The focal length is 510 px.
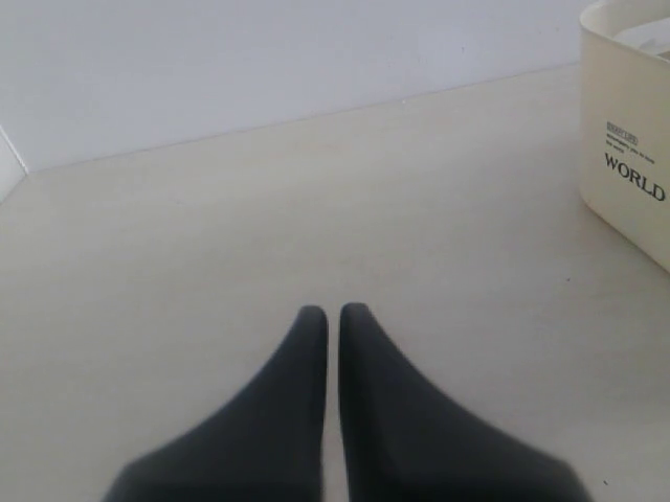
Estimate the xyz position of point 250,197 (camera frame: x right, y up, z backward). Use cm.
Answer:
(-7.2, 2.7, -45.0)

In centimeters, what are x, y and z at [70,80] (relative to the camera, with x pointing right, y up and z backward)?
(-25.5, 14.4, -50.6)

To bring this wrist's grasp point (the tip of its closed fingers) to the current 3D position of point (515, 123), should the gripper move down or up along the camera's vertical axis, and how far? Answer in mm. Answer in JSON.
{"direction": "up", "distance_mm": 125}

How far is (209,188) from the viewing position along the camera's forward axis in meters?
0.475

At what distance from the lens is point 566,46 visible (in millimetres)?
517

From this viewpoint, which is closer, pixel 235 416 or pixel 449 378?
pixel 235 416

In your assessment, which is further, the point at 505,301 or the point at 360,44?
the point at 360,44

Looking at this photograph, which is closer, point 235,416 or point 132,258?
point 235,416

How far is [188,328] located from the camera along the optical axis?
13.12 inches

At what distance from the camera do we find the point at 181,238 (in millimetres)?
418

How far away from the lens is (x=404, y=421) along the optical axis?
0.069 m

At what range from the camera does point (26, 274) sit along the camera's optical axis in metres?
0.419

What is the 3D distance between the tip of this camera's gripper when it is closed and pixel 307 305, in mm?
211

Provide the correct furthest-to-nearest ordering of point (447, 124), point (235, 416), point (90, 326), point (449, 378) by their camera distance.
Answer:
point (447, 124), point (90, 326), point (449, 378), point (235, 416)

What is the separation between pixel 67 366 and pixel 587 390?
0.299 m

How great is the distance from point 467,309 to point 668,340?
3.91 inches

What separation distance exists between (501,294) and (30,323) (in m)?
0.321

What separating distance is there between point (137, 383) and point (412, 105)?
376mm

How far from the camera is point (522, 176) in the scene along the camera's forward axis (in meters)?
0.399

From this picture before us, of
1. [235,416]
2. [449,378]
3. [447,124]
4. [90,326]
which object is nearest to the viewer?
[235,416]

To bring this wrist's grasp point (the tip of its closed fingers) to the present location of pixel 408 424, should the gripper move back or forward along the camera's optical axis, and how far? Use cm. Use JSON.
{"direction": "back", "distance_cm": 5.1}

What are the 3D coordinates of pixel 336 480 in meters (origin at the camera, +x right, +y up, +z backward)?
(0.002, -0.117, -0.241)

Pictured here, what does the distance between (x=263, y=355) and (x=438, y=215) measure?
16.3 cm

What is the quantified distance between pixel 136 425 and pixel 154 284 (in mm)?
117

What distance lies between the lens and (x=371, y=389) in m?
0.079

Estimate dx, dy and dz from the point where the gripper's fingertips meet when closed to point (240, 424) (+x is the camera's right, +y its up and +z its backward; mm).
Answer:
(-14, 6, 52)

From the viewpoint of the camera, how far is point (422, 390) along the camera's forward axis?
0.080 meters
